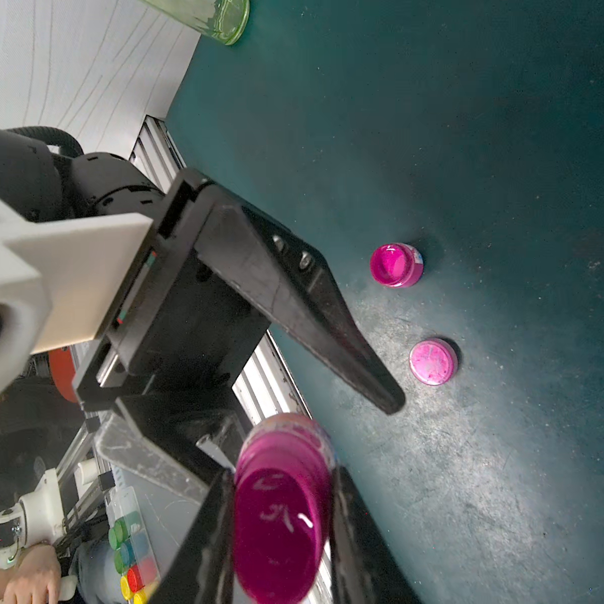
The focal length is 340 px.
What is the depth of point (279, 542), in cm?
8.4
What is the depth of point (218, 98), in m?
0.456
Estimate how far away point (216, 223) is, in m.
0.114
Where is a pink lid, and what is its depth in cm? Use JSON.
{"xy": [432, 355], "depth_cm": 26.3}
